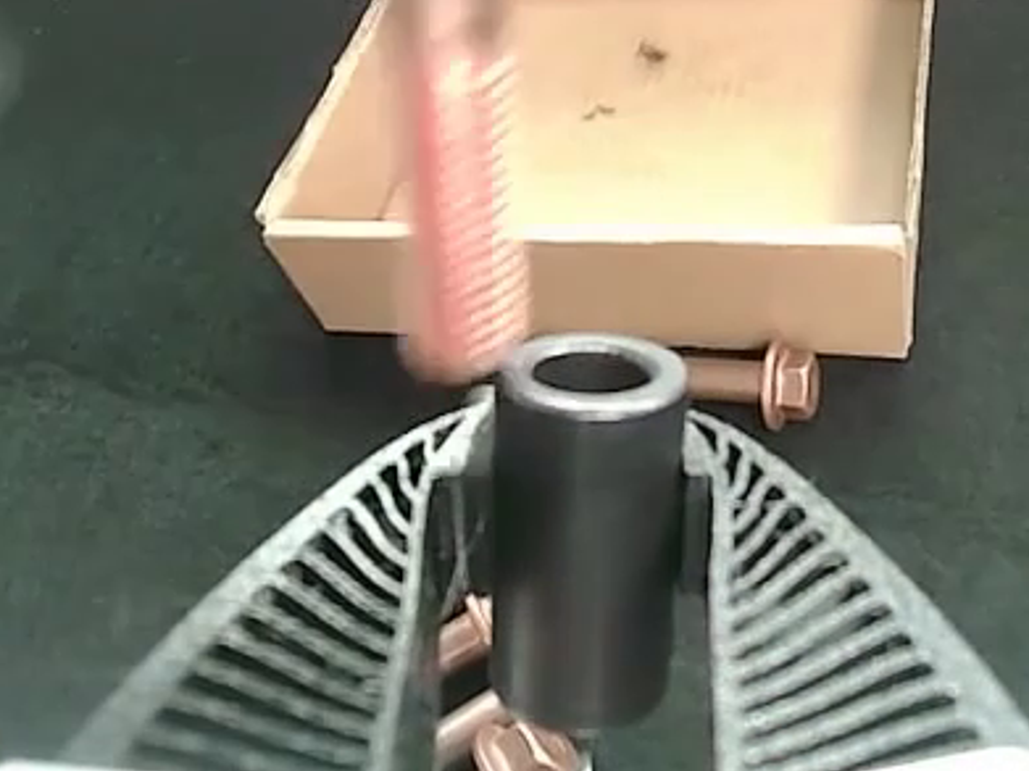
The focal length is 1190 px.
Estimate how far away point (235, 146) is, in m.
0.408
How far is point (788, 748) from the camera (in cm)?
8.4
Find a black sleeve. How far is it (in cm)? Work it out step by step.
Pixel: (588, 556)
Edge pixels: (582, 730), (593, 336)
Apparent size = sqrt((593 - 582)^2 + (730 - 336)^2) = 394 px
Real size ≈ 4.0 cm
Depth = focal length * real size / apparent size = 1190 * 4.0 / 394 = 12.1 cm
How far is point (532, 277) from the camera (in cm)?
29.6
